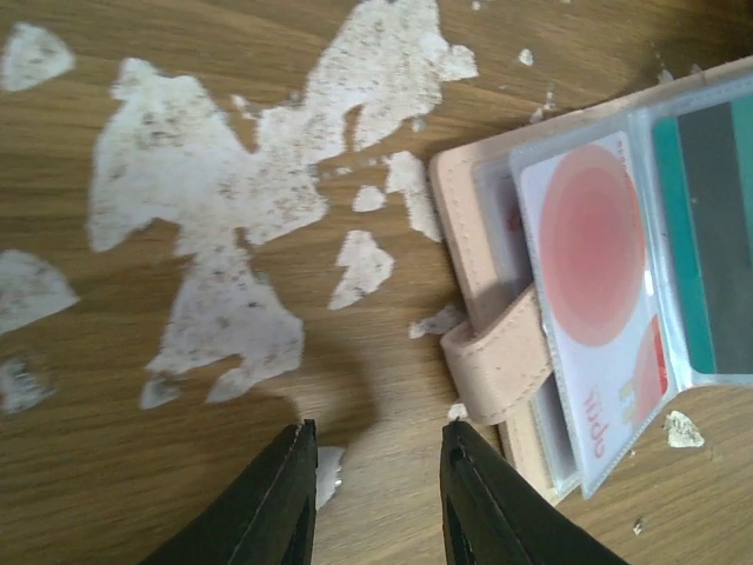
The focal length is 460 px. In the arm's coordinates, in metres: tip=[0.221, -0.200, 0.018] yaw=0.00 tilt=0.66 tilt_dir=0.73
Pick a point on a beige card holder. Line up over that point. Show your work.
Beige card holder: at (498, 352)
Spot straight below the gripper: (355, 437)
Offset right in the picture ≈ 0.028 m
Offset up in the picture ≈ 0.019 m
Picture right, in the arm's axes = (cos(yaw), sin(yaw)) = (cos(0.00), sin(0.00)) = (1.000, 0.000)
Picture up, in the arm's axes = (-sin(yaw), cos(yaw)) = (0.000, 1.000)
Move = offset right * picture right + offset up * picture up = 0.028 * (1.000, 0.000) + 0.019 * (0.000, 1.000) = (0.028, 0.019) m
New position = tip + move = (0.221, -0.200) + (0.028, 0.019) = (0.249, -0.181) m
Length of the move = sqrt(0.028^2 + 0.019^2) = 0.034 m
Lined up to begin with (within 0.02 m)? 0.034 >= 0.02, so no
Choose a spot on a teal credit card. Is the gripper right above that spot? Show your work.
Teal credit card: at (701, 146)
Spot straight below the gripper: (355, 437)
Offset right in the picture ≈ 0.097 m
Offset up in the picture ≈ 0.071 m
Picture right, in the arm's axes = (cos(yaw), sin(yaw)) = (cos(0.00), sin(0.00)) = (1.000, 0.000)
Picture up, in the arm's axes = (-sin(yaw), cos(yaw)) = (0.000, 1.000)
Move = offset right * picture right + offset up * picture up = 0.097 * (1.000, 0.000) + 0.071 * (0.000, 1.000) = (0.097, 0.071) m
New position = tip + move = (0.221, -0.200) + (0.097, 0.071) = (0.318, -0.129) m
Length of the move = sqrt(0.097^2 + 0.071^2) = 0.120 m
Lined up (within 0.02 m)? 0.120 >= 0.02, so no
